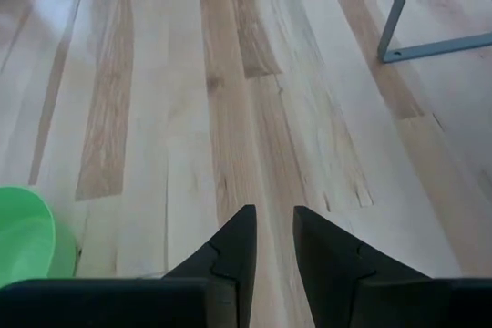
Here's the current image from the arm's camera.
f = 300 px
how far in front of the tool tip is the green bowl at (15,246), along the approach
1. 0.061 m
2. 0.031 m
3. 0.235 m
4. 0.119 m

4. 0.119 m

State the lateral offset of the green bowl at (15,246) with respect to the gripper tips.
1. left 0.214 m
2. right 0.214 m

1. left 0.214 m

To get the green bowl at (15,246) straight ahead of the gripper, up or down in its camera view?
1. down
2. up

1. down

